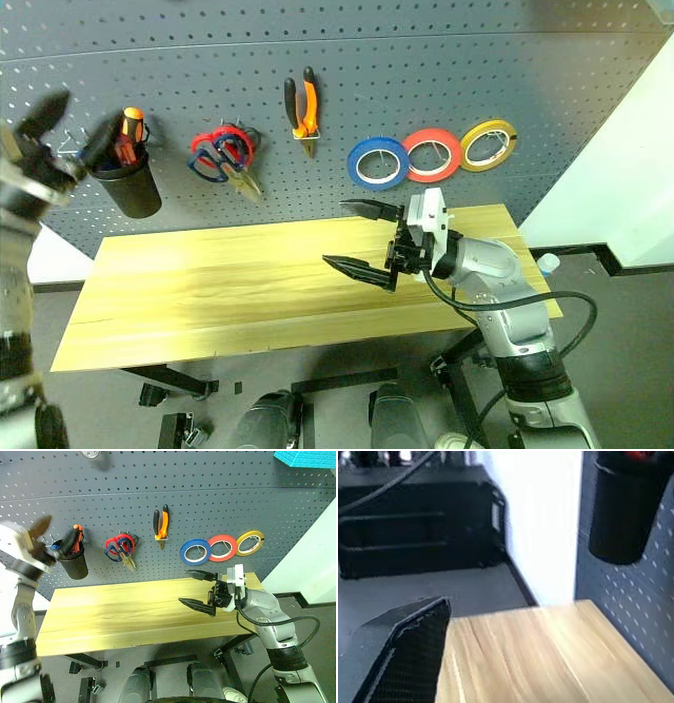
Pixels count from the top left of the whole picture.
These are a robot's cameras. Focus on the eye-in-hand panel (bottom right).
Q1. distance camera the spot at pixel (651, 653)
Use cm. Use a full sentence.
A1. From where the picture was taken, the spot at pixel (651, 653) is about 56.1cm away.

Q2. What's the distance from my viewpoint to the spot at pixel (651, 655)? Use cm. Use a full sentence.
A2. The spot at pixel (651, 655) lies at roughly 56.2cm from the camera.

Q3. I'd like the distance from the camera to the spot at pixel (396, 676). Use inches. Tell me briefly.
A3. The spot at pixel (396, 676) sits 3.0in from the camera.

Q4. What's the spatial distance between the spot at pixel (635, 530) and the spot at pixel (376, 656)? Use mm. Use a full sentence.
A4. A straight line from the spot at pixel (635, 530) to the spot at pixel (376, 656) would be 379mm long.

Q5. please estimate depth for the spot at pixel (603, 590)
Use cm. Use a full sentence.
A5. The spot at pixel (603, 590) lies at roughly 69.9cm from the camera.

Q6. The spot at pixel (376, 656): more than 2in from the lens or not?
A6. yes

